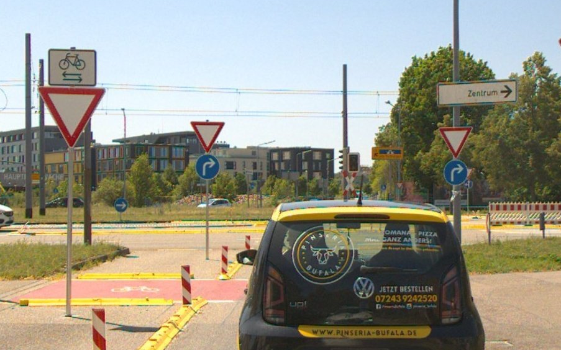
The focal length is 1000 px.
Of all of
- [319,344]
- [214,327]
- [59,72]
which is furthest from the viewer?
[59,72]

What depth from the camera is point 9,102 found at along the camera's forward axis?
1287 cm

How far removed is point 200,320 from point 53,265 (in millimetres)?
8064

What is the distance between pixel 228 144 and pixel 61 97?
11.6 meters

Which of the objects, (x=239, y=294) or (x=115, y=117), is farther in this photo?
(x=239, y=294)

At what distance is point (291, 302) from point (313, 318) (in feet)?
0.58

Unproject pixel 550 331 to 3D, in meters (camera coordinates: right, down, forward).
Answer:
(2.87, 1.58, 10.54)

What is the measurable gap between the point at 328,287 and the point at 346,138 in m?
54.9

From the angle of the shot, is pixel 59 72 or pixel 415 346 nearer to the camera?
pixel 415 346

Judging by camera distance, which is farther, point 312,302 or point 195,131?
point 195,131

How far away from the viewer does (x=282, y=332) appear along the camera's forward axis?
19.8 ft

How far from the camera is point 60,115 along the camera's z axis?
43.1 ft

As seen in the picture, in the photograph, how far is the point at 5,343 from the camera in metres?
10.5

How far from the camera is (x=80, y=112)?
13.1 meters

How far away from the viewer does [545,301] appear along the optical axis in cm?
1319

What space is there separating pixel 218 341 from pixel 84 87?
5.76 meters

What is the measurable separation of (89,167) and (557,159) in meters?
59.1

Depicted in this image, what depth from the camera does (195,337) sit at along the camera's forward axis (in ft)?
35.8

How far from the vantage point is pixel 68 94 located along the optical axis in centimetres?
1316

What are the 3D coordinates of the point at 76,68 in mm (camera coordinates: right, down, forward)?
(-2652, -1317, 13175)

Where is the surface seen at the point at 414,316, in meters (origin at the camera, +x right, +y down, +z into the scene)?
(0.82, 0.82, 6.09)

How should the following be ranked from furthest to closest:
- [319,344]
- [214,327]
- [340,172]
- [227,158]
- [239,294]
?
[340,172], [227,158], [239,294], [214,327], [319,344]

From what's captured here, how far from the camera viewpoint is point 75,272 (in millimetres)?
19848
